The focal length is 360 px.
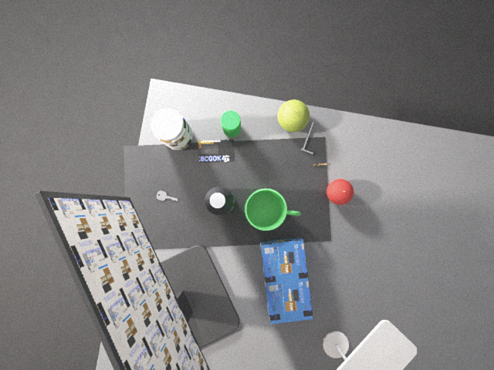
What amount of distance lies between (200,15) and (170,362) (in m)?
1.557

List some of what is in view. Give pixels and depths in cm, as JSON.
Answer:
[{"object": "monitor", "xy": [138, 284], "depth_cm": 56.3}, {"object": "mug", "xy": [267, 210], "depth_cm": 85.2}]

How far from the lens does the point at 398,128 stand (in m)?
0.873

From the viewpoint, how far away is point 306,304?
781mm

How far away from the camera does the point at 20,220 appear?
1603mm

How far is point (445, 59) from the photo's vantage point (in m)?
1.666

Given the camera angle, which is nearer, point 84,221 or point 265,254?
point 84,221

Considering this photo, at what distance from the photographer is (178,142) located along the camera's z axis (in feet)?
2.561

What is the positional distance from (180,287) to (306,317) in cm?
29.6

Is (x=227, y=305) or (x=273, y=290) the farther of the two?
(x=227, y=305)

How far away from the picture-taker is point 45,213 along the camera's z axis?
1.346 feet

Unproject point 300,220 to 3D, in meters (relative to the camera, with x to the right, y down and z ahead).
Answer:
(0.129, 0.086, 0.856)

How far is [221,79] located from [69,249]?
1.363 meters

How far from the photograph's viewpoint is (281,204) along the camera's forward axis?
0.847 m

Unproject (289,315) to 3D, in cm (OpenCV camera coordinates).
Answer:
(9.2, 28.7, 77.9)

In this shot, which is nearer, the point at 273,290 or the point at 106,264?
the point at 106,264

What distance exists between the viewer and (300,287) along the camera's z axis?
783mm

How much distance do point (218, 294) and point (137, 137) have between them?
1026 millimetres
